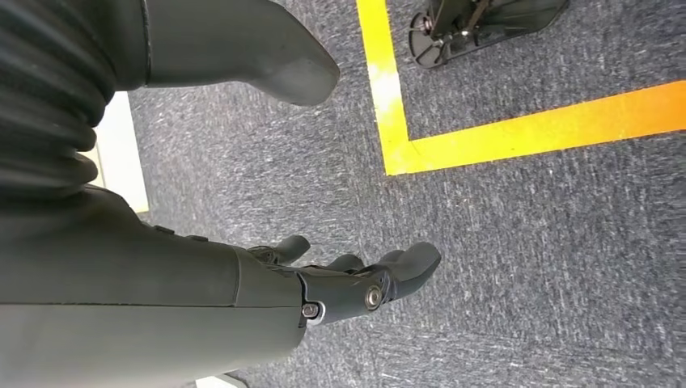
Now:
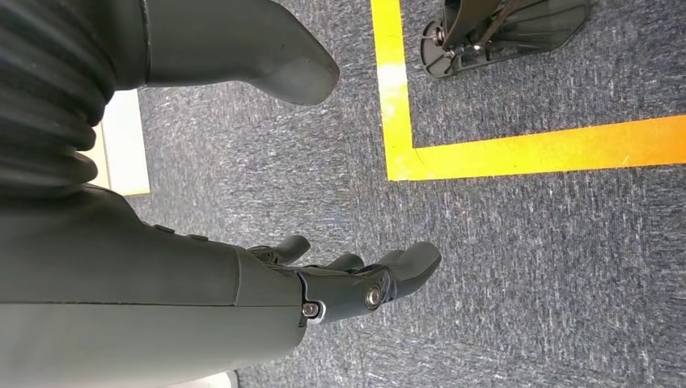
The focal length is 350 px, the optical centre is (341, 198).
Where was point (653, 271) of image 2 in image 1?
[661, 241]
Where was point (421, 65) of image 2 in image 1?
[410, 58]
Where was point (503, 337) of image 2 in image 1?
[515, 323]
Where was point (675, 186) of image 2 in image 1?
[674, 153]
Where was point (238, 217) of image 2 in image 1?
[239, 227]
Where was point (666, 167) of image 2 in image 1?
[663, 136]
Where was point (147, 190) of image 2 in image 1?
[146, 208]
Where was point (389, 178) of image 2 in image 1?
[387, 173]
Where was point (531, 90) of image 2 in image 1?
[522, 72]
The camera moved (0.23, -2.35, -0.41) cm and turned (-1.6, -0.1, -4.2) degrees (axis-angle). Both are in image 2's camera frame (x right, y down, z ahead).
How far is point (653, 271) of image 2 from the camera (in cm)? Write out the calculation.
Same point in image 1: (661, 241)
Lens distortion: small
Corrected for the turn = (661, 241) rotated by (1.6, 0.1, 4.2) degrees = (657, 254)
Parallax in y = 254 − 271 = -17 px
Pixels from centre = 254 − 198 = 56 px
Depth = (focal length × move down − pixels from centre × move ahead) ÷ parallax = (350 × (-2.35) − 56 × (-0.41)) ÷ (-17) = (-822.5 − (-22.96)) ÷ (-17) = -799.54 ÷ (-17) = 47.0 cm
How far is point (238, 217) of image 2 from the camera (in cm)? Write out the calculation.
Same point in image 1: (239, 227)
Lens distortion: small
Corrected for the turn = (239, 227) rotated by (1.6, 0.1, 4.2) degrees = (238, 210)
Parallax in y = 210 − 217 = -7 px, too small to triangulate
Depth by eye ≈ 105.7 cm
